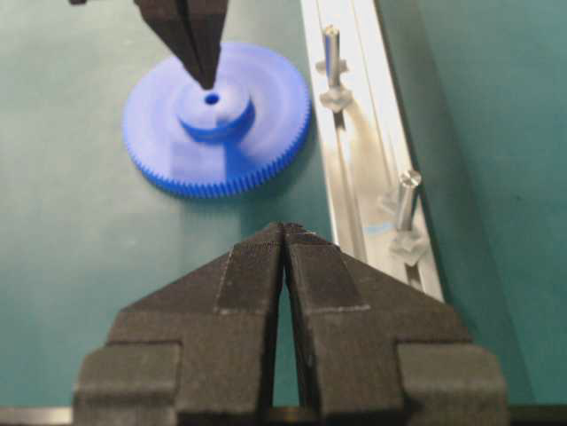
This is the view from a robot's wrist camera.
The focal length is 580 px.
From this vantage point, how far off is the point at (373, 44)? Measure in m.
0.414 meters
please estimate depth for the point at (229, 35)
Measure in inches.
18.2 inches
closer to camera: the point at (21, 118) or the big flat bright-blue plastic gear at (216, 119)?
the big flat bright-blue plastic gear at (216, 119)
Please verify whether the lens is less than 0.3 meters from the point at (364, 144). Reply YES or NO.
NO
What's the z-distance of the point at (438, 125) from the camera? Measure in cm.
39.6 centimeters
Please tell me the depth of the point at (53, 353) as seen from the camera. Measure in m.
0.348 meters
